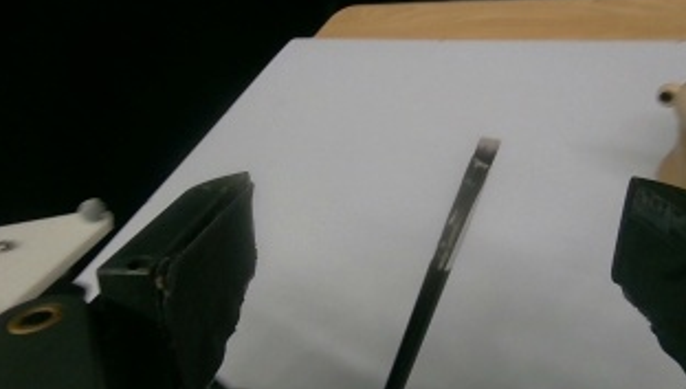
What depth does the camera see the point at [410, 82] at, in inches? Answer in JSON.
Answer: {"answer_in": 16.6}
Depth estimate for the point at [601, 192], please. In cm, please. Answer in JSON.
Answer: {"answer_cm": 27.7}
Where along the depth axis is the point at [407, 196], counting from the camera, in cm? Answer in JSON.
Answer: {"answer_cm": 33.8}
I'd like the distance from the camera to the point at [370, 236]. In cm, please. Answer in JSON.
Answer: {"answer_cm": 32.9}
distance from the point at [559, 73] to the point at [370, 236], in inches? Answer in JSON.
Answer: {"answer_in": 7.7}
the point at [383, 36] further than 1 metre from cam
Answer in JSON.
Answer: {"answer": false}
